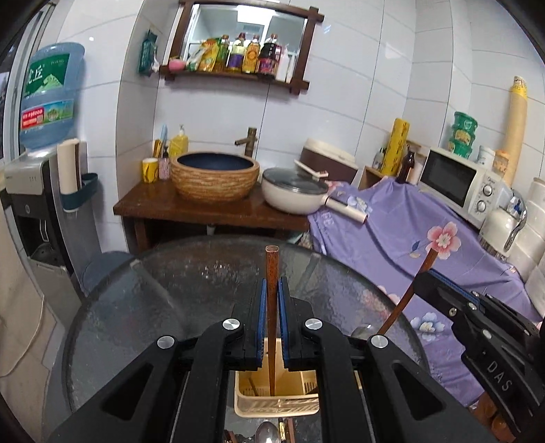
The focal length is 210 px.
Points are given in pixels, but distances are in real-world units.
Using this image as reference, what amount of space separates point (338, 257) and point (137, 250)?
3.036 feet

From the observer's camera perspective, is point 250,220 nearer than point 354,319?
No

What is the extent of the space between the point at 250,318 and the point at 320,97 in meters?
1.200

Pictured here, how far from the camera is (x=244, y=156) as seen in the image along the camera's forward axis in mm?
996

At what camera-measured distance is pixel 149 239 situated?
0.793 meters

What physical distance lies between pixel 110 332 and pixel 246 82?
1.135m

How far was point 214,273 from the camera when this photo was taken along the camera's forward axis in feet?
1.600

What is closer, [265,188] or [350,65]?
[265,188]

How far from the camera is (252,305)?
95 mm

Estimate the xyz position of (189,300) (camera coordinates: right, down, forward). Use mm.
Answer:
(-175, 165, 399)

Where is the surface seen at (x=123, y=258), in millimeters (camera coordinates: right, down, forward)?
(-667, 158, 768)

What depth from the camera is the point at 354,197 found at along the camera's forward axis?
0.845 m

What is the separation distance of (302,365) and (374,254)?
79.8cm

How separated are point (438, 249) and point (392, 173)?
0.568 meters

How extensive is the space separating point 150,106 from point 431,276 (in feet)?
3.868

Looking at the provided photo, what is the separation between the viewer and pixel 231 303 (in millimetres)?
420

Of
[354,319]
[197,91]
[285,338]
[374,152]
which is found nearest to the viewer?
[285,338]

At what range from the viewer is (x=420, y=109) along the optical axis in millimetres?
930

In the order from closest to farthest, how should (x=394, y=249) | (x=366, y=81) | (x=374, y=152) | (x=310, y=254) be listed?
(x=310, y=254) < (x=394, y=249) < (x=366, y=81) < (x=374, y=152)

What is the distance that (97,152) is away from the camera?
1.943ft

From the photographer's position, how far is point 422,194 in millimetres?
826

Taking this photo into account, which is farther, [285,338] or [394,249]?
[394,249]

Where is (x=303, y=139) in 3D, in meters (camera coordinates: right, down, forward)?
(0.169, -0.457, 1.114)
